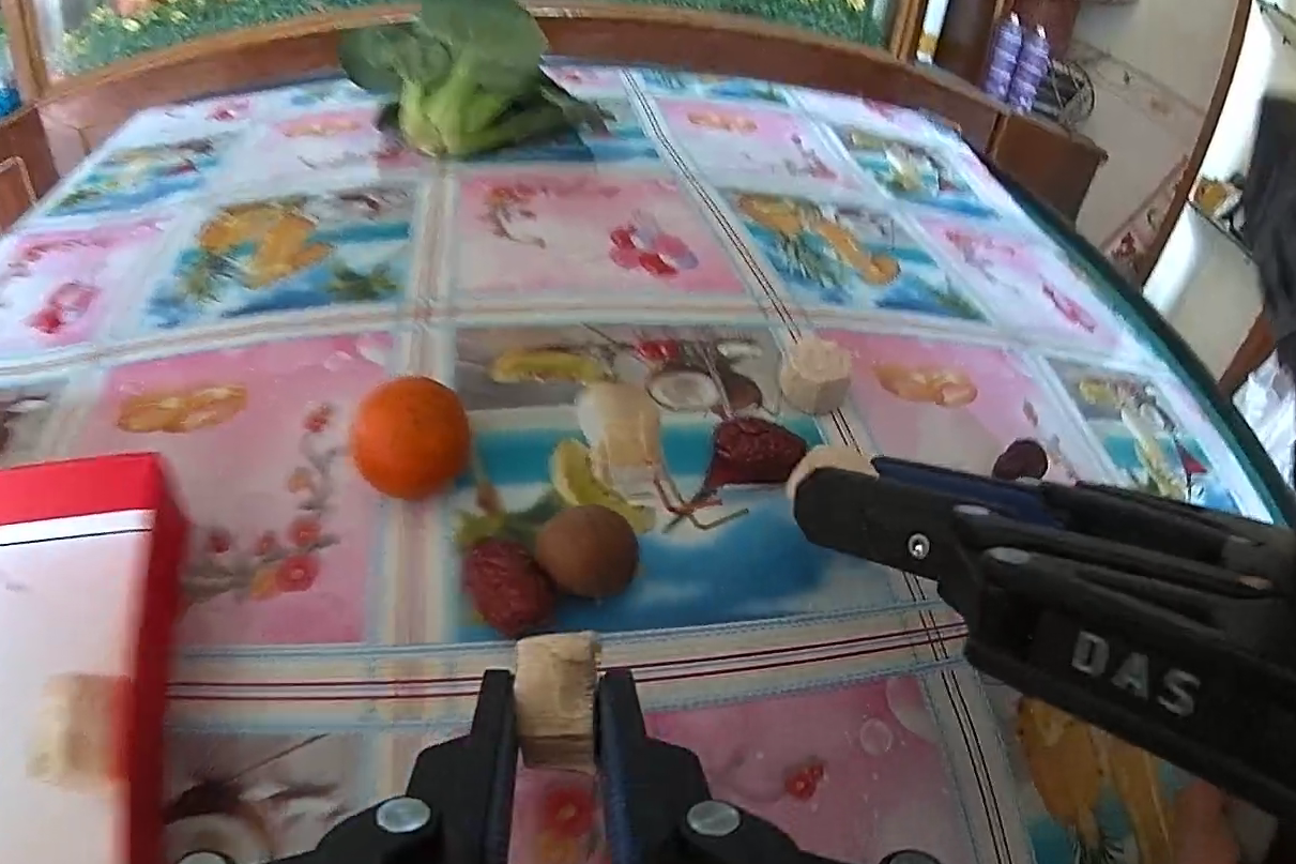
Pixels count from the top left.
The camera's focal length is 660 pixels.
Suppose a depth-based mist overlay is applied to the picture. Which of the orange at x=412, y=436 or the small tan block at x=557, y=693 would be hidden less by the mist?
the small tan block
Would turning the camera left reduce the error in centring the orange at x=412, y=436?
yes
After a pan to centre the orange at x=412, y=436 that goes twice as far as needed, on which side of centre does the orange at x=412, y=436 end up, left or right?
right
